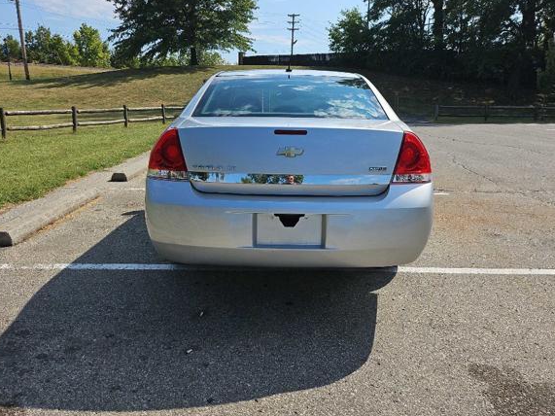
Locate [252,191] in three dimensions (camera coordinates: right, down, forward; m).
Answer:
(-0.15, -0.09, 2.68)

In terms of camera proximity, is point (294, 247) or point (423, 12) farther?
point (423, 12)

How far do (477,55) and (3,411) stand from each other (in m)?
34.0

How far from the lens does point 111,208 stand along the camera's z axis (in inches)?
217

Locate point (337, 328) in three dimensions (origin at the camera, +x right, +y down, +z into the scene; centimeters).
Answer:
(38, 75, 285)

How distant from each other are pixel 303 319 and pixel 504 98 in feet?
110

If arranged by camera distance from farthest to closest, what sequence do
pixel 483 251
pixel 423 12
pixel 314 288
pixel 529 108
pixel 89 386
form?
pixel 423 12 > pixel 529 108 > pixel 483 251 > pixel 314 288 > pixel 89 386

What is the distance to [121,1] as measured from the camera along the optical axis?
42705 mm

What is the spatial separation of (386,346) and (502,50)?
3302 centimetres

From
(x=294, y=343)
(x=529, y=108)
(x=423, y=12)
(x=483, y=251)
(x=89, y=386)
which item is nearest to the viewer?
(x=89, y=386)

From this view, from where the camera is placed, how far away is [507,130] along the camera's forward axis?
17260 mm

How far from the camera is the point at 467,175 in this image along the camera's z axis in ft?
25.6

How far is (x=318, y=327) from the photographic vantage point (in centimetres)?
286

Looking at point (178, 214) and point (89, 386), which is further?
point (178, 214)

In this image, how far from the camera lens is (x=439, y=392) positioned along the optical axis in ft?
7.33

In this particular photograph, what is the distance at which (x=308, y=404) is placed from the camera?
214 centimetres

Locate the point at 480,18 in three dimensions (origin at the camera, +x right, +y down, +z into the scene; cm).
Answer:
(1376, -1280, 3042)

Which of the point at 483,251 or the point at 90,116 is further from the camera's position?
the point at 90,116

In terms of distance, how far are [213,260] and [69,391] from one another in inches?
38.7

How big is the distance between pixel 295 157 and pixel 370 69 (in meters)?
38.7

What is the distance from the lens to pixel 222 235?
2.63 meters

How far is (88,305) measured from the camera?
3081mm

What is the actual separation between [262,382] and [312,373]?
266mm
